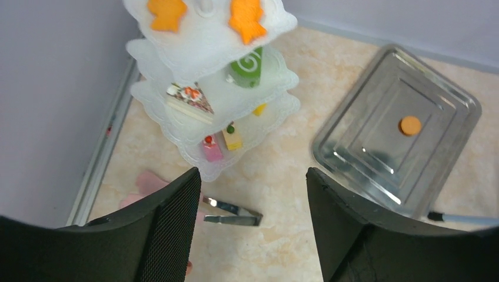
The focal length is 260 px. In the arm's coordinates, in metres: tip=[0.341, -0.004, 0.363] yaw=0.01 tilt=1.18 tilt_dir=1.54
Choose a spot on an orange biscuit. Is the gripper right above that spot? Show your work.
Orange biscuit: at (246, 11)
Going straight down, the gripper lands at: (237, 206)
Error right in the picture ≈ -0.001 m
Error up in the picture ≈ 0.182 m
Picture right, in the arm's axes = (cos(yaw), sin(yaw)) = (cos(0.01), sin(0.01)) = (1.000, 0.010)
Picture up, in the arm's axes = (-sin(yaw), cos(yaw)) = (-0.010, 1.000)
Move = error right × picture right + error up × picture up = -0.001 × (1.000, 0.010) + 0.182 × (-0.010, 1.000) = (-0.003, 0.182) m
Goal = tip + move = (0.341, -0.004) + (-0.003, 0.182) = (0.338, 0.178) m
Length of the move = √((-0.003)² + 0.182²) = 0.182 m
Lined up (within 0.02 m)? 0.182 ≥ 0.02, so no
